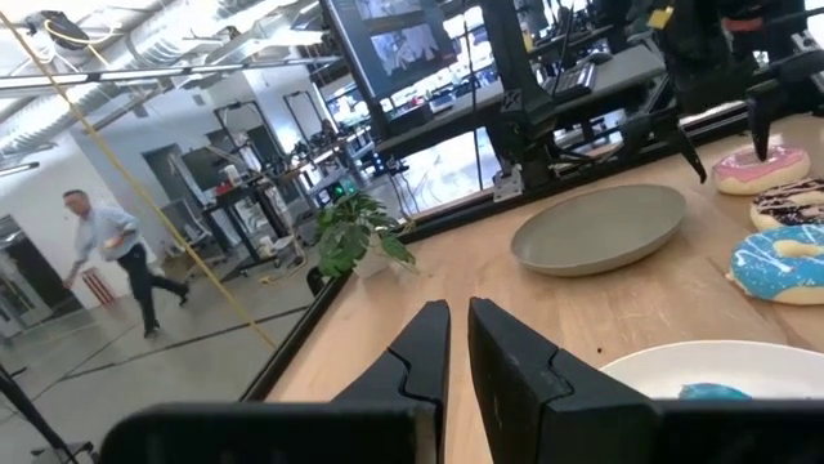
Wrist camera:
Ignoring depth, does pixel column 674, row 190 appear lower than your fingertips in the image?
no

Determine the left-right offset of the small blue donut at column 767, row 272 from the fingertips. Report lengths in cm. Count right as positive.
24.6

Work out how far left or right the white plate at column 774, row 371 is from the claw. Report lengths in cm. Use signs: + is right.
20.4

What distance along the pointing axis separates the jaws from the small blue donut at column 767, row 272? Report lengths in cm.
17.8

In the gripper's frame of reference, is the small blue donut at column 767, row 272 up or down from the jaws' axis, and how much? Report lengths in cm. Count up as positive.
-7.2

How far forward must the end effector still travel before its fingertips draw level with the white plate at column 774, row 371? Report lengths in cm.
10.9

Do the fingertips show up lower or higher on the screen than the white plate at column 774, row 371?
higher

